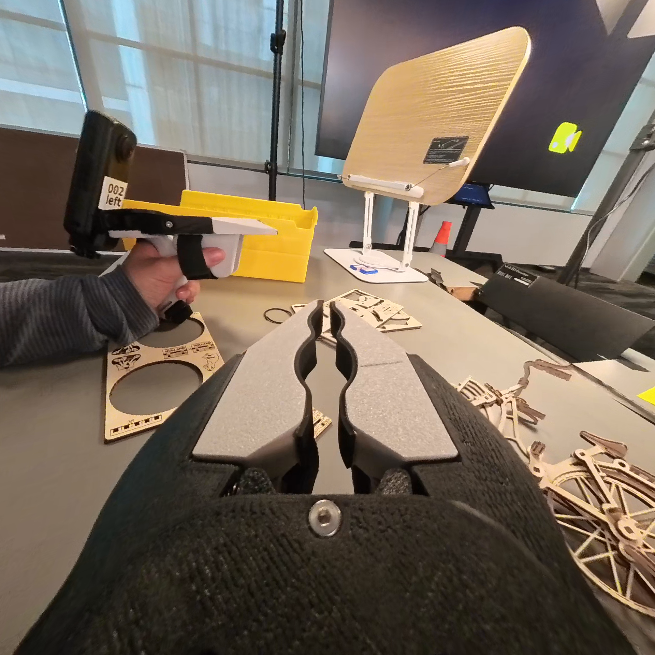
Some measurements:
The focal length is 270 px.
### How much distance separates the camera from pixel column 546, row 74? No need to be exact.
Approx. 134 cm.

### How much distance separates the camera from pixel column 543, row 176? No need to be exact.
Approx. 161 cm.

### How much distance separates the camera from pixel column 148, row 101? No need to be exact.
Approx. 215 cm.

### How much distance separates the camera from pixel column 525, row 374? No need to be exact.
Approx. 23 cm.

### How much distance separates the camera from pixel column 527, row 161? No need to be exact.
Approx. 154 cm.

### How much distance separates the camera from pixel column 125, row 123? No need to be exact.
Approx. 219 cm.

